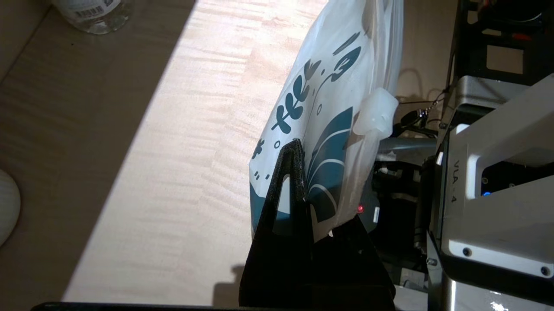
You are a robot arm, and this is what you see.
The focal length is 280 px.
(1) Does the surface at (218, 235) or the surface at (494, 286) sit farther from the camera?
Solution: surface at (494, 286)
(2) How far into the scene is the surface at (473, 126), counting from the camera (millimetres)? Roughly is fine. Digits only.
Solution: 374
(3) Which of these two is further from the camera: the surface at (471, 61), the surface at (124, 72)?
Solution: surface at (471, 61)
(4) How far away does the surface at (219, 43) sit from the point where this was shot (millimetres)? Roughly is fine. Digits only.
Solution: 292
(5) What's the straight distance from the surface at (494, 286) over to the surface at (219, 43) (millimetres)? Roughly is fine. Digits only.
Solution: 430
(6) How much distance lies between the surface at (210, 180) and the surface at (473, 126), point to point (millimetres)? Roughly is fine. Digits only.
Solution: 346
